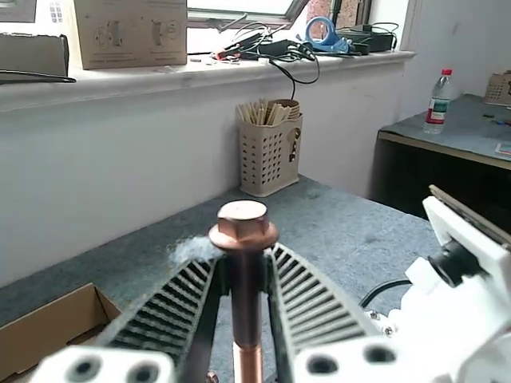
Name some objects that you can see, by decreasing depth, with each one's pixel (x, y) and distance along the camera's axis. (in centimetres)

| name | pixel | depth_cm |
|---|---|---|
| brown cardboard box | [498, 89] | 182.4 |
| clear plastic bottle | [441, 93] | 123.7 |
| beige plastic basket | [270, 155] | 74.5 |
| wooden stick | [279, 118] | 74.2 |
| brown cardboard box | [101, 33] | 53.3 |
| black cable | [39, 77] | 43.2 |
| brown cardboard box | [33, 53] | 42.5 |
| open cardboard box | [73, 317] | 41.1 |

